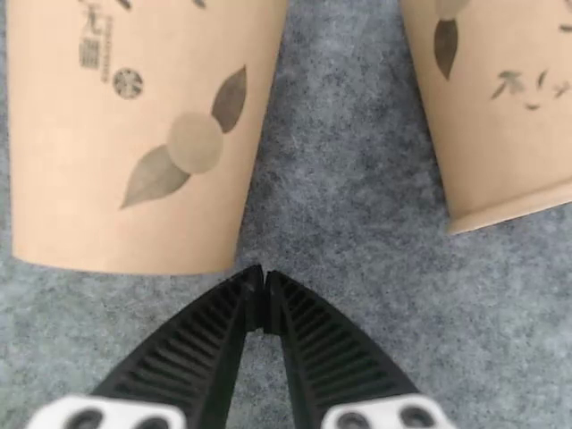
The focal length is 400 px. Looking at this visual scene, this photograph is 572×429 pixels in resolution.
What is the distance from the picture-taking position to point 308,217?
0.139 meters

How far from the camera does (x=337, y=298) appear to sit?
0.138 meters

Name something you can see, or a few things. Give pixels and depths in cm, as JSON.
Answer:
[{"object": "leaf-printed brown paper cup", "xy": [134, 134], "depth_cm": 8.5}]

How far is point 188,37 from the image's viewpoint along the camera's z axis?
0.277 ft

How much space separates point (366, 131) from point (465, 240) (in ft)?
0.169

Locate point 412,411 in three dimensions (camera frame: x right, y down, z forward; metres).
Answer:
(0.023, 0.036, 0.073)

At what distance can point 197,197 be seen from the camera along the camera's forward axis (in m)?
0.094

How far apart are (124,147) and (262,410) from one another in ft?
0.313

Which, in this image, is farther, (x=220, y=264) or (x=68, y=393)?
(x=68, y=393)

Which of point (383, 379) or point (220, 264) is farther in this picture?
point (220, 264)

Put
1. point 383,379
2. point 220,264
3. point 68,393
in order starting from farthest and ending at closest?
point 68,393
point 220,264
point 383,379

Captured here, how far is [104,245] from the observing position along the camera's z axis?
8.7cm

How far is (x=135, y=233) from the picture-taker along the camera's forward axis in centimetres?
8.9

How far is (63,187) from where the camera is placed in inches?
3.36

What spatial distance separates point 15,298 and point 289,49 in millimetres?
124

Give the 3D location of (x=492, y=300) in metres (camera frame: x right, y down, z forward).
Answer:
(0.073, 0.031, 0.141)

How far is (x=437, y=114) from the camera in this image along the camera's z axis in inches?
4.54

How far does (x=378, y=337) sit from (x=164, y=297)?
7.3 centimetres
